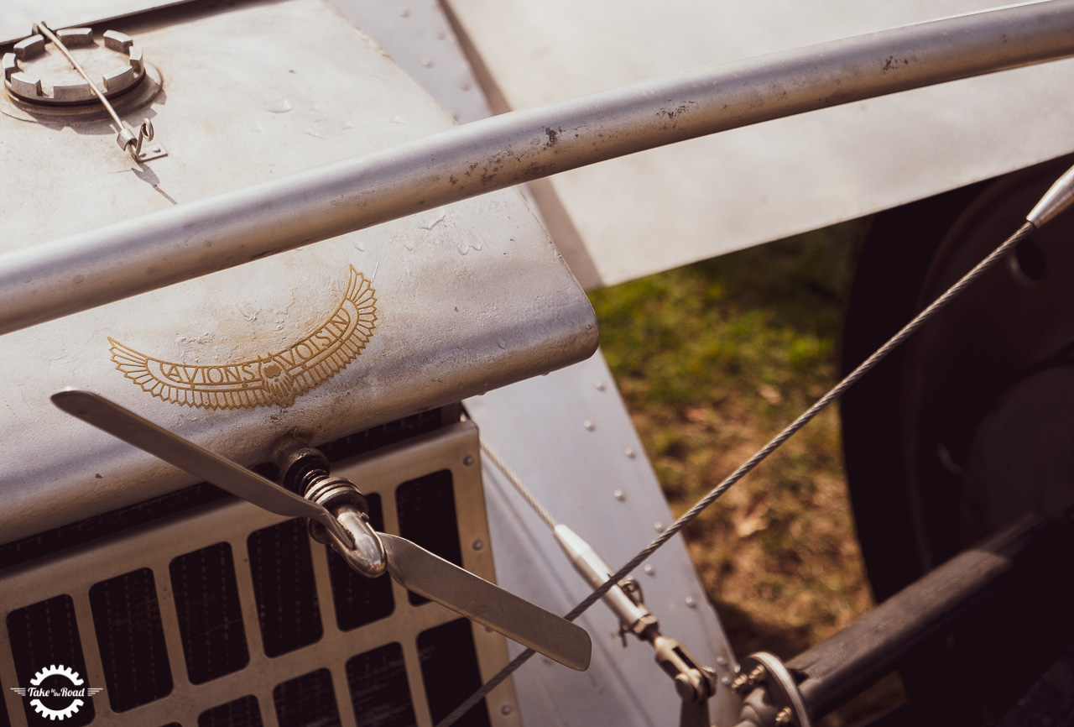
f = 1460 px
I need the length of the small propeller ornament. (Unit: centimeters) 28.4 centimetres.
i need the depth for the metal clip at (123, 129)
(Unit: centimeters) 81.1 centimetres.
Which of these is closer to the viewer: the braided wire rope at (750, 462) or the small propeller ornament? The small propeller ornament.
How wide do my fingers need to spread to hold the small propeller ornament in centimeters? 2.8 centimetres.
